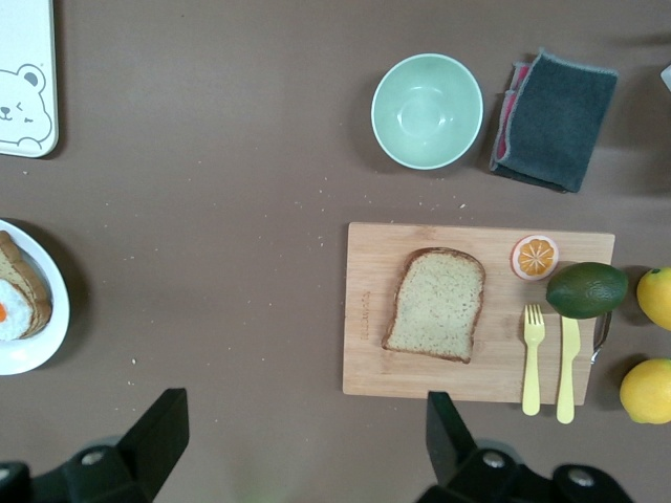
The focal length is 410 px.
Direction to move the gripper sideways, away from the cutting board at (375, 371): left.
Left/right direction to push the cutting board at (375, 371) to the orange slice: right.
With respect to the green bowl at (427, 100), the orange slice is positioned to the right in the frame.
